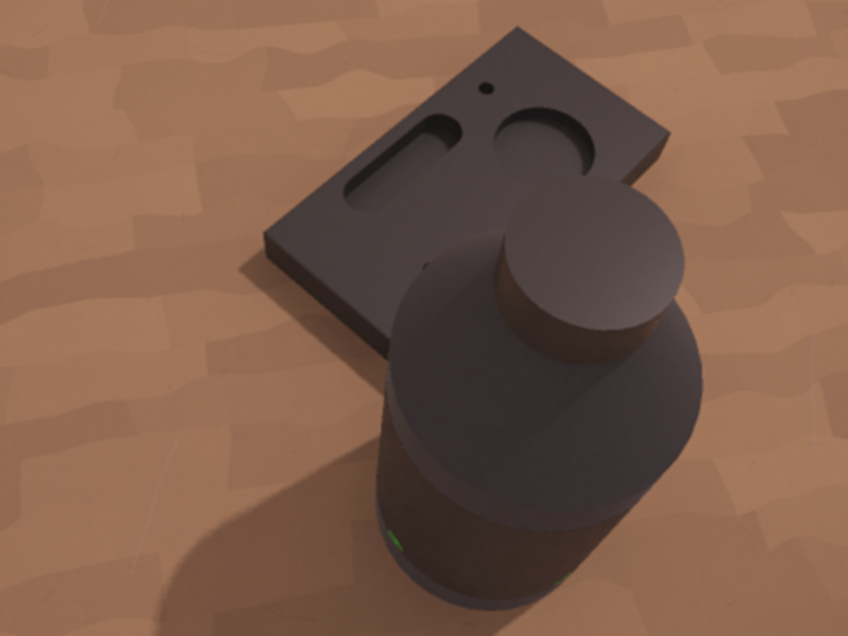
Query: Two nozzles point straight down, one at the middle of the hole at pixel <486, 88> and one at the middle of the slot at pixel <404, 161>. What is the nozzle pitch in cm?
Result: 4.3
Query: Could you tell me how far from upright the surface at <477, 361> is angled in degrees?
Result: 36
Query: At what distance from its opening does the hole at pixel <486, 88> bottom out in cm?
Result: 0.4
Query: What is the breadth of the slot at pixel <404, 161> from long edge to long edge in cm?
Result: 1.5
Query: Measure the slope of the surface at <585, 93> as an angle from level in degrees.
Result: 0
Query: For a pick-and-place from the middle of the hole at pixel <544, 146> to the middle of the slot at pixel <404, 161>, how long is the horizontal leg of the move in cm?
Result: 4.8
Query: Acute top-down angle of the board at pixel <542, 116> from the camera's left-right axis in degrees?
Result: 48
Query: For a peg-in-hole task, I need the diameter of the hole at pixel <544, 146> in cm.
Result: 3.5
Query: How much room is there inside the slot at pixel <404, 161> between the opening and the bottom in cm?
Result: 0.8
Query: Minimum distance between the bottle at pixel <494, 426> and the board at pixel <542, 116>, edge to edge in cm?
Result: 0.5
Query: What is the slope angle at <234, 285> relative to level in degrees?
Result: 0
